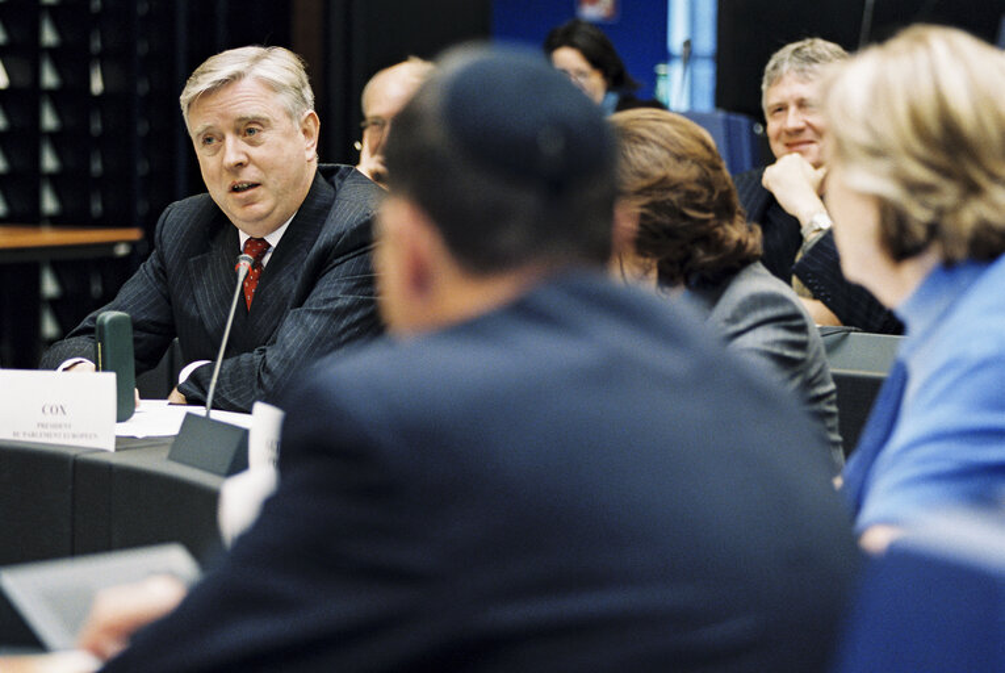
In this image, the depth of the man in pinstripe suit at pixel x=234, y=213 is roughly 3.68 meters.
Subtracting the depth of the dark blue kippah at pixel x=524, y=120 from that of the woman with dark bob hair at pixel x=711, y=254 gives 1.18 meters.
The spot at pixel x=255, y=366 and the dark blue kippah at pixel x=524, y=120 are 1.67 meters apart.
When the spot at pixel x=731, y=447 and the white document on table at pixel x=170, y=418 are compared by distance to the camera, the closer is the spot at pixel x=731, y=447.
Straight-line distance, the woman with dark bob hair at pixel x=711, y=254 to the man in pinstripe suit at pixel x=234, y=213: 1.04 meters.
Out of the spot at pixel x=528, y=525 and the spot at pixel x=255, y=366, closest to the camera is the spot at pixel x=528, y=525.
Relative to the camera, the spot at pixel x=553, y=468 sits at a depth of 1.80 meters.
